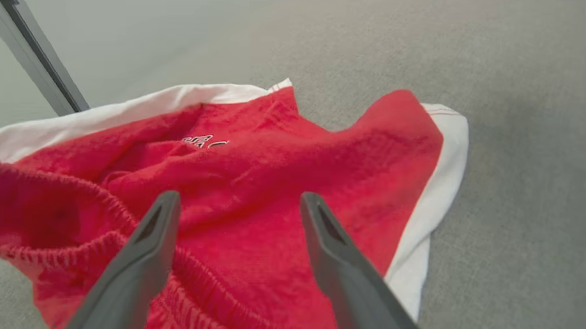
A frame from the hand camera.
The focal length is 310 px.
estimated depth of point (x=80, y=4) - 54 centimetres
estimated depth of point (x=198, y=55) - 39 centimetres
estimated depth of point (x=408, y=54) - 33 centimetres
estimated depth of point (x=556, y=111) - 25 centimetres
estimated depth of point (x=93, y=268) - 15 centimetres
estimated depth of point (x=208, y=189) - 18 centimetres
